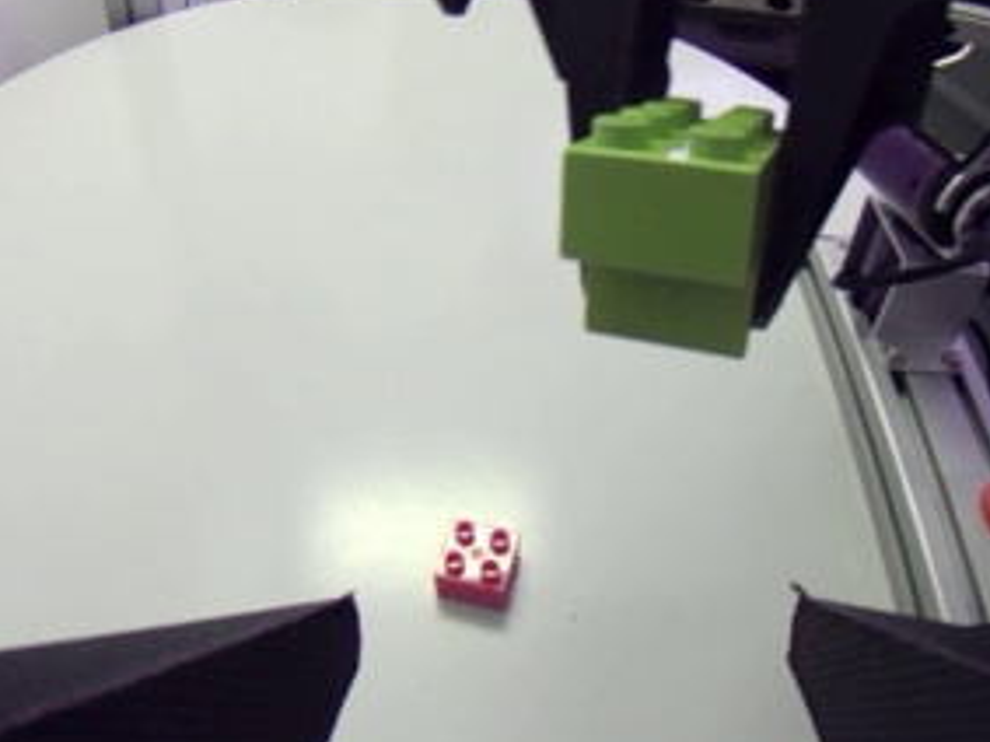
the green block @ (662, 194) range from camera ... 12 cm.
the green block @ (662, 194) width estimate ... 3 cm.
